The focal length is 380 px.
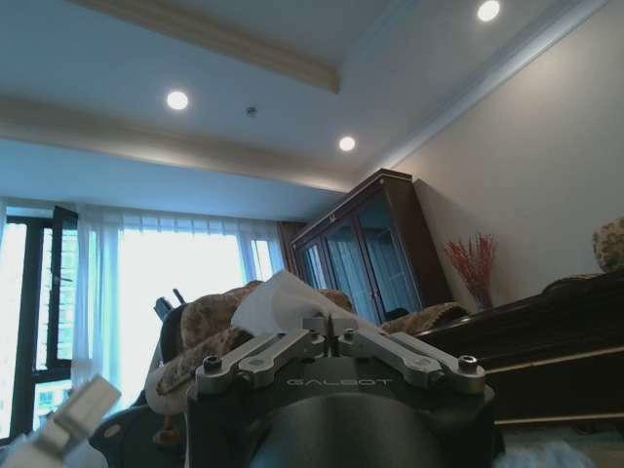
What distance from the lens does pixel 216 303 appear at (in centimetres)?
176.2

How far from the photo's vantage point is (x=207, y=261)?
3.987 meters

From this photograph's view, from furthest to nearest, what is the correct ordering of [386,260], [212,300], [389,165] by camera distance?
[389,165], [386,260], [212,300]

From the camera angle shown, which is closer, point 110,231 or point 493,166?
point 493,166

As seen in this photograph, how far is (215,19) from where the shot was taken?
2.378 metres

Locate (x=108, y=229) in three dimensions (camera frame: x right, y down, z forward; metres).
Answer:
(-1.834, -0.067, 3.508)

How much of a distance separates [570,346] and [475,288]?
2380 millimetres

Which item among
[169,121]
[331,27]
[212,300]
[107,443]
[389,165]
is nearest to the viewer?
[212,300]

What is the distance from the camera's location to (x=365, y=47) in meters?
2.698

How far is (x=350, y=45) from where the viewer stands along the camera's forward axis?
9.075 feet

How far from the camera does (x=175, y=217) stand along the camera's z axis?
3.936 meters

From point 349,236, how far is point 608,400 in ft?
10.354

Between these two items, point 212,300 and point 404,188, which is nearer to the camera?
point 212,300

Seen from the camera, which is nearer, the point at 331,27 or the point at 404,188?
the point at 331,27

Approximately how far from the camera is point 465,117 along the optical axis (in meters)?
3.200

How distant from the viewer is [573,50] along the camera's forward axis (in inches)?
100.62

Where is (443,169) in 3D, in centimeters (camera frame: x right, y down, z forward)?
(119.6, -59.6, 335.2)

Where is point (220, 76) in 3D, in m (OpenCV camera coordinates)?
(-0.602, -1.118, 2.647)

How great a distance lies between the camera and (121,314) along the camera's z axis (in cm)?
331.0

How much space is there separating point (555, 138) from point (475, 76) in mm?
874

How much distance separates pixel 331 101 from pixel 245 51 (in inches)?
33.53

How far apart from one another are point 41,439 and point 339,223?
11.923 ft

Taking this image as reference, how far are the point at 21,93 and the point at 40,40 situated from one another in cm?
47.8
